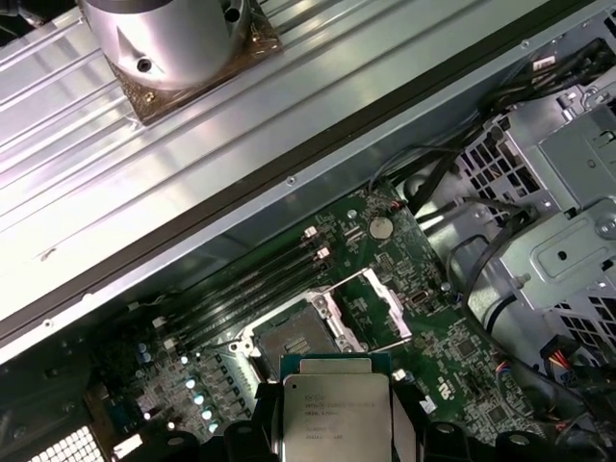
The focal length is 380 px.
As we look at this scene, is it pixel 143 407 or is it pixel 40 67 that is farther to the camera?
pixel 40 67

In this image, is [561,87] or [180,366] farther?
[180,366]

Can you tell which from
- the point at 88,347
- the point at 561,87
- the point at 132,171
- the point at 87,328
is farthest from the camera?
the point at 132,171

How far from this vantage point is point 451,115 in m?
0.274

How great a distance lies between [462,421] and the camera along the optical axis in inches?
12.27

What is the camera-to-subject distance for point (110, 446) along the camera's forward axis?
0.965 feet

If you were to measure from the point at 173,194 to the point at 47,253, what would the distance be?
0.446 ft

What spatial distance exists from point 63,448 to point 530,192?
1.218 ft

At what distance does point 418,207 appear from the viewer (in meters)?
0.344

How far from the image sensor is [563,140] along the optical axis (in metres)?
0.252

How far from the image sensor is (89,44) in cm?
39.1

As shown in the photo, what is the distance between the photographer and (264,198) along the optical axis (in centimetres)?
18.7

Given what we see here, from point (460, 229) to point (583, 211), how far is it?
0.350ft

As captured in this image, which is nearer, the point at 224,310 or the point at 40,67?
the point at 224,310

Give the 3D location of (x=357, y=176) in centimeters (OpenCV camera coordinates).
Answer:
(3.8, -4.6, 29.6)

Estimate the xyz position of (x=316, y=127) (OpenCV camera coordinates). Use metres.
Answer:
(0.008, -0.105, 0.367)

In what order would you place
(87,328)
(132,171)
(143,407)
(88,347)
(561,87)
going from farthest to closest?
(132,171), (143,407), (88,347), (87,328), (561,87)

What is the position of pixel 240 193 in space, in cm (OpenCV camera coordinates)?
(-3.3, -2.1, 18.7)

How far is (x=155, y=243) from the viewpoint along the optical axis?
185 mm

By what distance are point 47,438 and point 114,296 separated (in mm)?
146

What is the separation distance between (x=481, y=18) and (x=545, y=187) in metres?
0.216

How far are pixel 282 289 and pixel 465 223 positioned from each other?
0.175 m

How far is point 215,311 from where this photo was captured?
328mm
